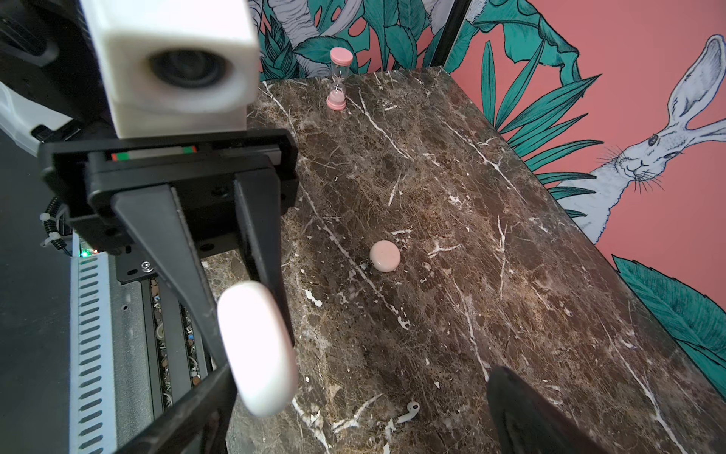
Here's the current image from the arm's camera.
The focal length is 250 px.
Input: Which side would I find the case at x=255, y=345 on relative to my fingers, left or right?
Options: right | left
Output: left
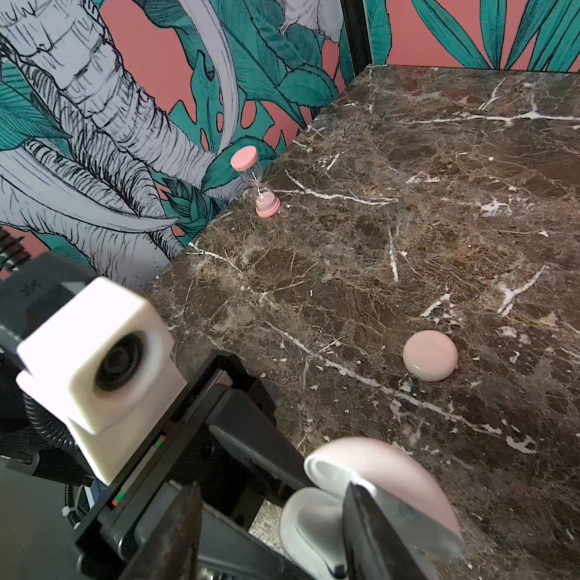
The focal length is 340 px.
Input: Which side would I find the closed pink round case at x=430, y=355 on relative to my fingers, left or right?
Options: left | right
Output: right
